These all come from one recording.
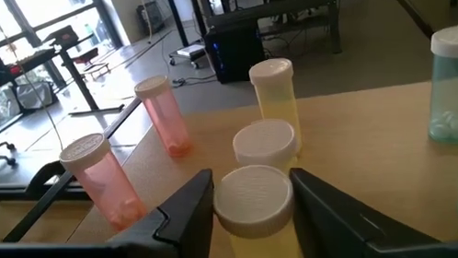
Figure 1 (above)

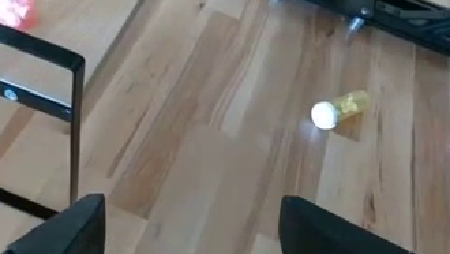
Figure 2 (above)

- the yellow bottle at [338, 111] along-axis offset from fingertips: 33.3 cm
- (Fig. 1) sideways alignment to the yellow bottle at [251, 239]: 0.3 cm left
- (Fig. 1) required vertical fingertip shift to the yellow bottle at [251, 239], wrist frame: 0.9 cm down
